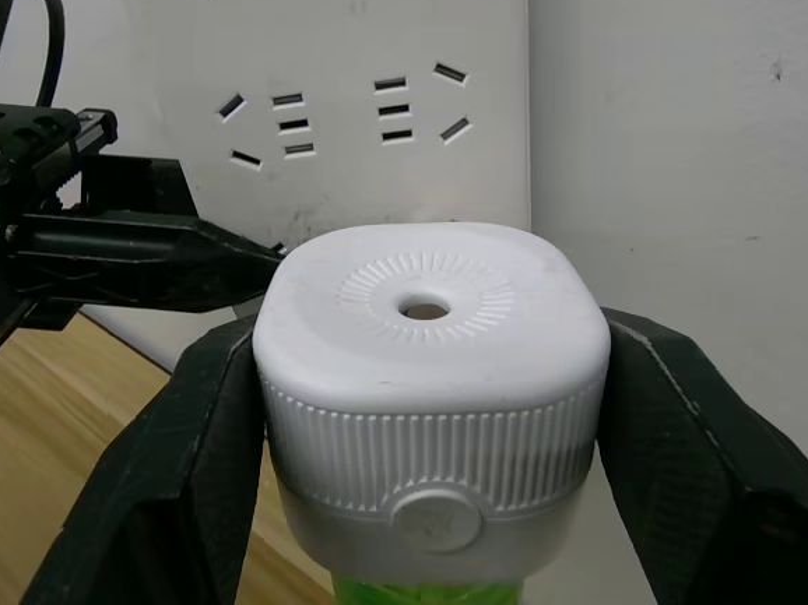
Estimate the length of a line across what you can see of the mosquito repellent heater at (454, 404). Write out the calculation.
True size ≈ 4.8 cm
Endpoints: (266, 404), (600, 404)
Apparent size = 600 - 266 = 334 px
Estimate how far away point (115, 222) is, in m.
0.13
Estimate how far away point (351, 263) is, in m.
0.10
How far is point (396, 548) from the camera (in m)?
0.08
